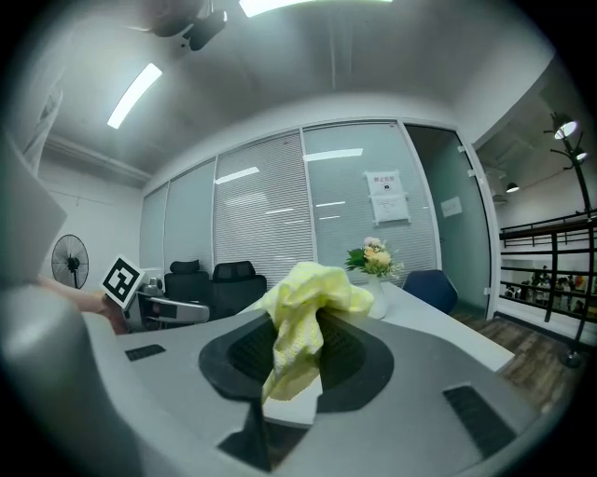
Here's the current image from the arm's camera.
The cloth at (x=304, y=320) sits 9.1 centimeters from the camera.
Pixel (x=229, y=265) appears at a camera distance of 115.0 centimeters.
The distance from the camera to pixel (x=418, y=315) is 44.5 centimeters.
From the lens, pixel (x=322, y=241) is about 120.3 centimeters away.
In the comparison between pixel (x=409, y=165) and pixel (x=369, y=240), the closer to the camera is pixel (x=369, y=240).
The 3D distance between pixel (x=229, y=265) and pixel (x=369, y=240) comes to 110.3 centimeters.
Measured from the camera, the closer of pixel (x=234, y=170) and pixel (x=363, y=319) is pixel (x=363, y=319).
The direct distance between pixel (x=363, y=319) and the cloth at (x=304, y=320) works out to 4.0 centimeters.
